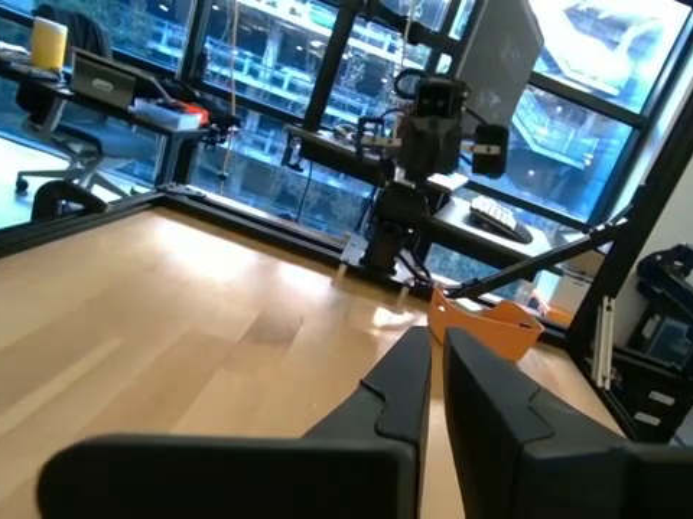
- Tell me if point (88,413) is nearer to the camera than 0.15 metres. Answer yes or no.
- No
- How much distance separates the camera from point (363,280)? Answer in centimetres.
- 76.9 centimetres
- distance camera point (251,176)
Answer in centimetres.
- 360.9 centimetres
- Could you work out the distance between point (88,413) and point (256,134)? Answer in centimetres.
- 344.3 centimetres
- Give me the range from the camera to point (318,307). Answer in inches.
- 24.1 inches
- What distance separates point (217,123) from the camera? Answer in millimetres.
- 2433 millimetres
